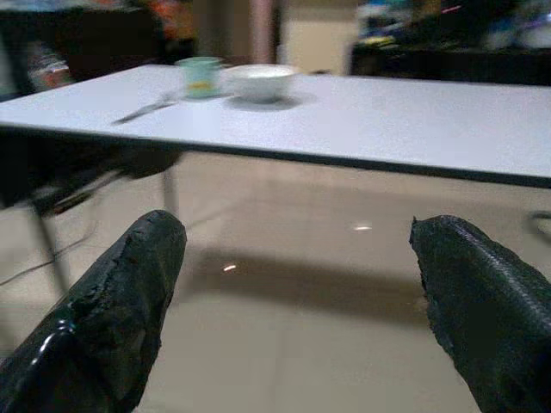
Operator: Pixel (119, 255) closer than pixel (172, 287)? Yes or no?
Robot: yes
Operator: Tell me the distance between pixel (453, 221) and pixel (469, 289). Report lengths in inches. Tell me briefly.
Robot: Just about 0.7 inches.
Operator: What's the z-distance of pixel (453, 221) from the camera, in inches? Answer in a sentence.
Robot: Its depth is about 3.4 inches.
